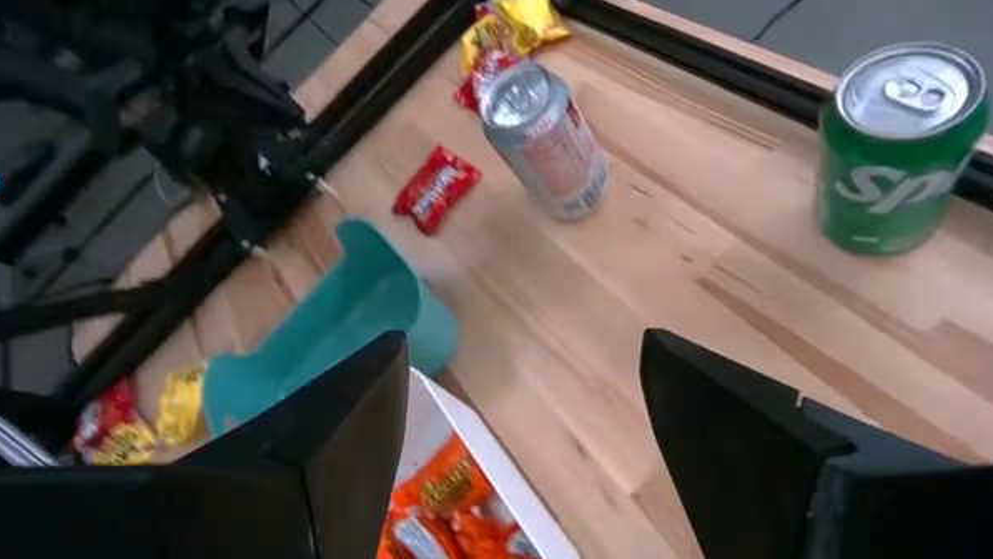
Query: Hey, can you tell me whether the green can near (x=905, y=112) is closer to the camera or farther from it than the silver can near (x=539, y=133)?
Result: Closer
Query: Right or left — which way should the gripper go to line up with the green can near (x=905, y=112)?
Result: Right
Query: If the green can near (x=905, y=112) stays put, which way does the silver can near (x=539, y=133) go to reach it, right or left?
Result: Right
